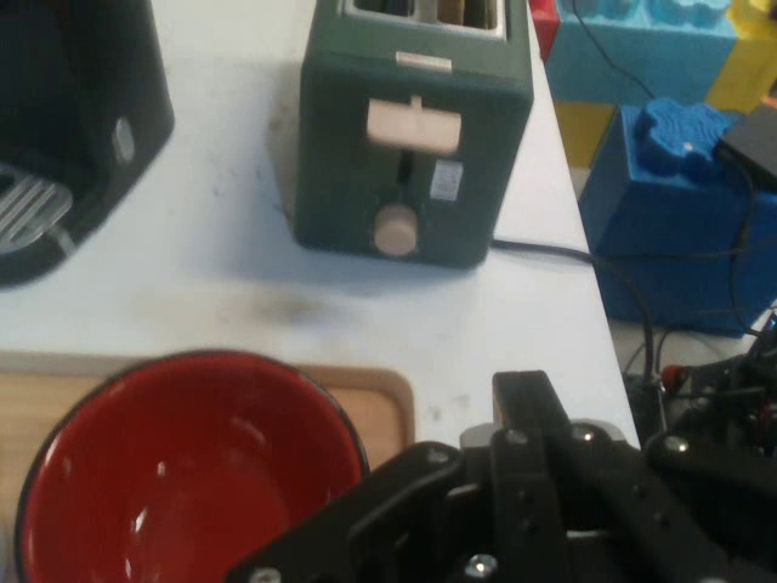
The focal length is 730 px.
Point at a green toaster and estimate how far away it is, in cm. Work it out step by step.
Position in the image: (417, 94)
Edges: (300, 123), (520, 135)
Size in the image = √((520 − 300)² + (135 − 123)²) = 220 px
Actual size ≈ 12.5 cm
Depth = focal length × actual size ÷ size in the image = 730 × 12.5 ÷ 220 = 41.5 cm
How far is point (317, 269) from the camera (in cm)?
50.3
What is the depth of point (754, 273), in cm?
109.3
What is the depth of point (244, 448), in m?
0.393
